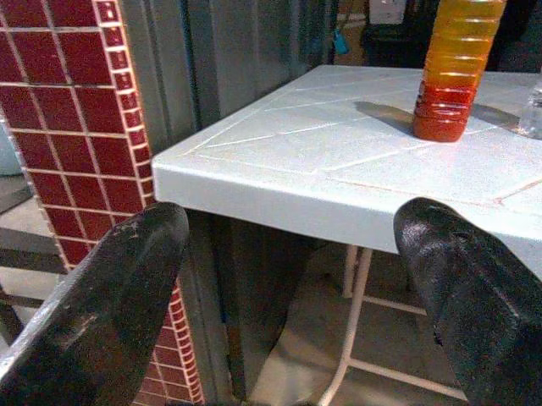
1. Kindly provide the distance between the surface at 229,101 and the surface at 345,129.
Around 174 mm
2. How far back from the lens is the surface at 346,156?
Around 359 mm
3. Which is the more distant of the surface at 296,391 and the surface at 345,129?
The surface at 296,391
